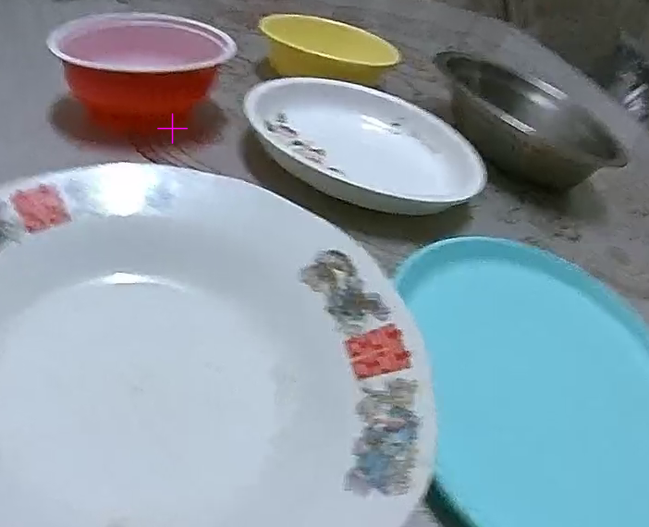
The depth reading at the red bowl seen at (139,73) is 11.5 inches.
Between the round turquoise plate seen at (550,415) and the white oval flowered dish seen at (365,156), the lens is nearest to the round turquoise plate.
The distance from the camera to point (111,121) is 13.0 inches.
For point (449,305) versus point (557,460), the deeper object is point (449,305).
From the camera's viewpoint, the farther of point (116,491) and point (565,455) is point (565,455).
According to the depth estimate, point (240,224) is 9.3 inches from the camera.
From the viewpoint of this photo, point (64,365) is 7.3 inches away.
